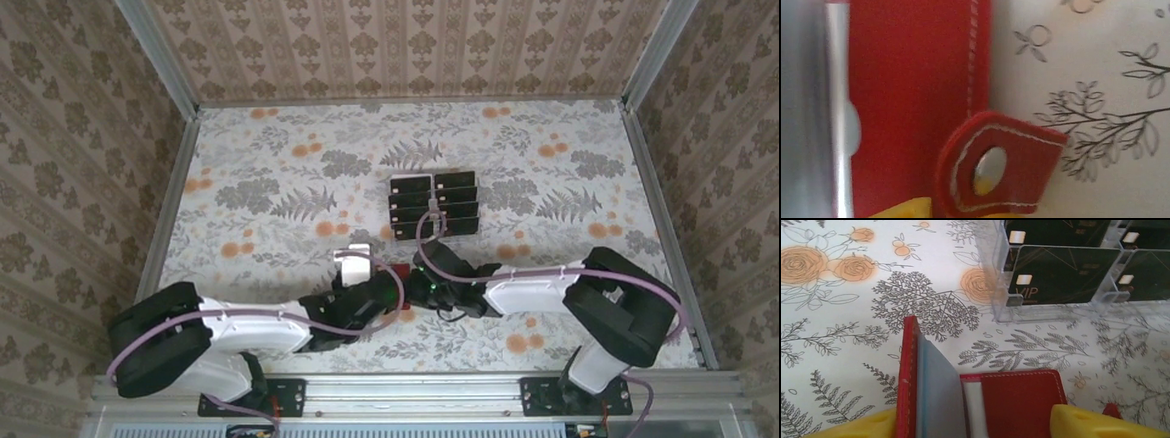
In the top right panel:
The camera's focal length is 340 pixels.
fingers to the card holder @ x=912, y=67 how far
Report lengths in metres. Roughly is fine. I estimate 0.04 metres.
